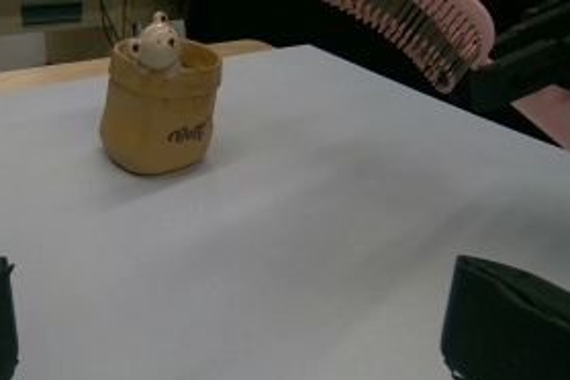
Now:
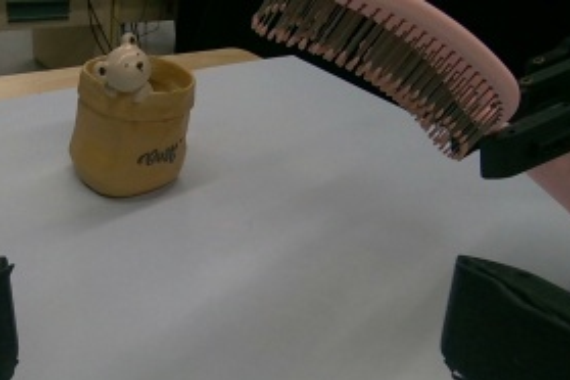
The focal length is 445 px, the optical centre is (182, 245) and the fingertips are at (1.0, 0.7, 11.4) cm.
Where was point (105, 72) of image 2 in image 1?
[138, 49]
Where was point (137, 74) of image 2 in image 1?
[169, 50]
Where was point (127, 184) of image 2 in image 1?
[158, 162]
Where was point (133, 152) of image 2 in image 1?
[164, 129]
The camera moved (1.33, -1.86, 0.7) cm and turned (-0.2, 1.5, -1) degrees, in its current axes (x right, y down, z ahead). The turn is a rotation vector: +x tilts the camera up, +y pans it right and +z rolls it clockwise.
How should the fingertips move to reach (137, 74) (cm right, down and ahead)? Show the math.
Match in image 1: (169, 50)
Lens distortion: small
With the camera's turn undone = (169, 50) rotated by (0.2, -1.5, 1) degrees = (161, 48)
Shift in y = 48 − 74 = -26 px
Pixels from centre = 48 − 245 = -197 px
Depth = (focal length × move down − pixels from centre × move ahead) ÷ shift = (445 × (-1.86) − (-197) × 0.7) ÷ (-26) = (-827.7 − (-137.9)) ÷ (-26) = -689.8 ÷ (-26) = 26.5 cm
Right of the camera = (x − centre x) × depth ÷ focal length = (137 − 182) × 26.5 ÷ 445 = -2.7 cm
Down from the camera = (y − centre y) × depth ÷ focal length = (74 − 245) × 26.5 ÷ 445 = -10.2 cm
Offset = (right, down, depth) − fingertips = (-2.7, -10.2, 26.5) − (1.0, 0.7, 11.4) = (-3.7, -10.9, 15.1) cm
Between the fingers? no
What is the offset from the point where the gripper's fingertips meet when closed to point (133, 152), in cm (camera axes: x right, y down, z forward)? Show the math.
Match in image 1: (164, 129)
Lens distortion: small
With the camera's turn undone = (164, 129) rotated by (0.2, -1.5, 1) degrees = (154, 127)
Shift in y = 127 − 152 = -25 px
Pixels from centre = 127 − 245 = -118 px
Depth = (focal length × move down − pixels from centre × move ahead) ÷ shift = (445 × (-1.86) − (-118) × 0.7) ÷ (-25) = (-827.7 − (-82.6)) ÷ (-25) = -745.1 ÷ (-25) = 29.8 cm
Right of the camera = (x − centre x) × depth ÷ focal length = (133 − 182) × 29.8 ÷ 445 = -3.3 cm
Down from the camera = (y − centre y) × depth ÷ focal length = (152 − 245) × 29.8 ÷ 445 = -6.2 cm
Offset = (right, down, depth) − fingertips = (-3.3, -6.2, 29.8) − (1.0, 0.7, 11.4) = (-4.3, -6.9, 18.4) cm
Between the fingers? no
